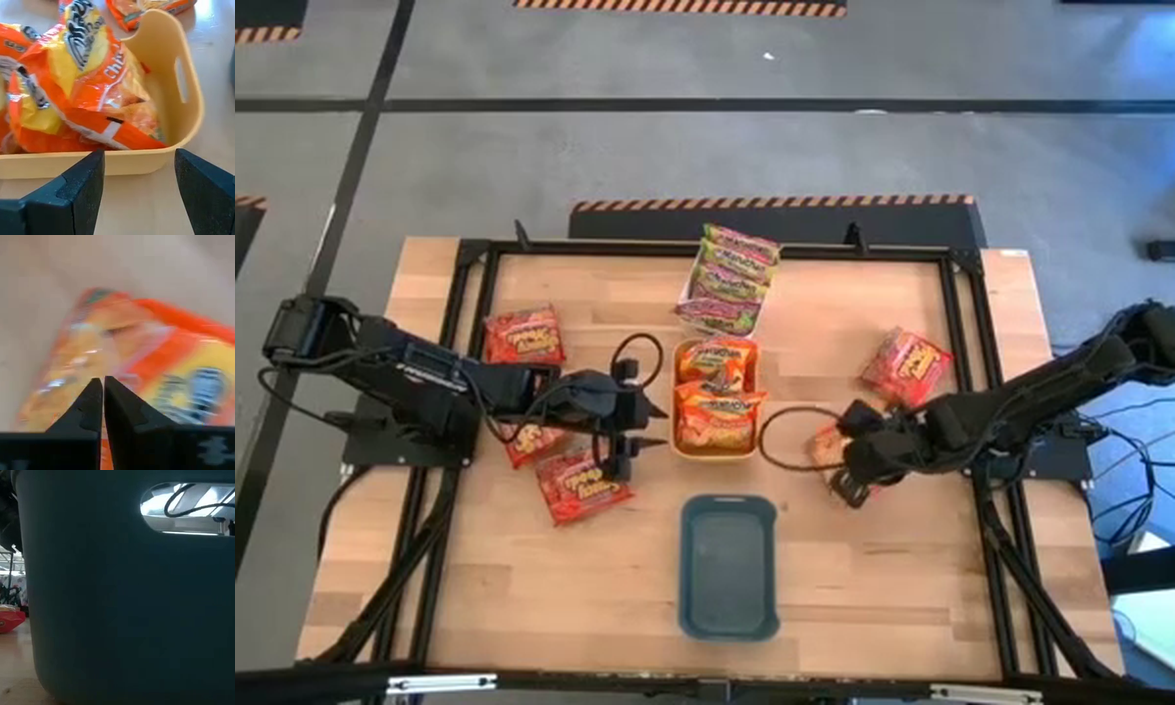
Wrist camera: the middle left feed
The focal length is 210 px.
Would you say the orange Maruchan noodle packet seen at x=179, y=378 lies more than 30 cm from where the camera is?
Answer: no
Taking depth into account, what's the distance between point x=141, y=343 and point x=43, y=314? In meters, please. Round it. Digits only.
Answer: 0.07
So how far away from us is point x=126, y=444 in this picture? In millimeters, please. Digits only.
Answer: 72
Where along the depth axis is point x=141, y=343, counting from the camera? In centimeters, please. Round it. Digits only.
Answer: 15
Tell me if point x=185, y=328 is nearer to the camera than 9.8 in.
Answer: yes
